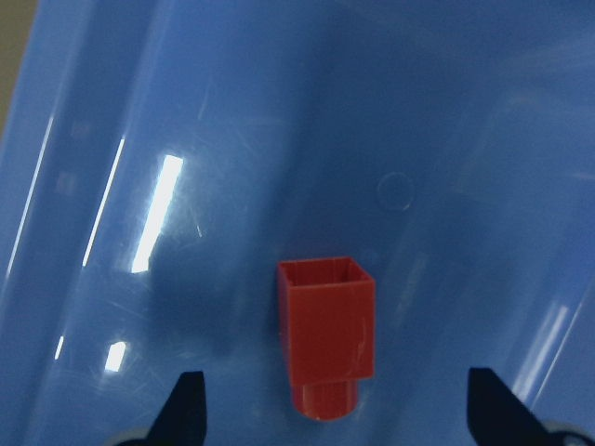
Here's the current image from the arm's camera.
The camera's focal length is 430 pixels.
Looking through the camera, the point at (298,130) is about 6.5 inches away.
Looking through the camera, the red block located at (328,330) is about 6.0 inches away.
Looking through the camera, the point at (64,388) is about 6.7 inches away.
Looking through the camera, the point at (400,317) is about 7.4 inches away.
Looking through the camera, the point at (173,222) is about 6.5 inches away.
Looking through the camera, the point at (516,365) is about 8.0 inches away.
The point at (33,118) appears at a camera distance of 5.0 inches.
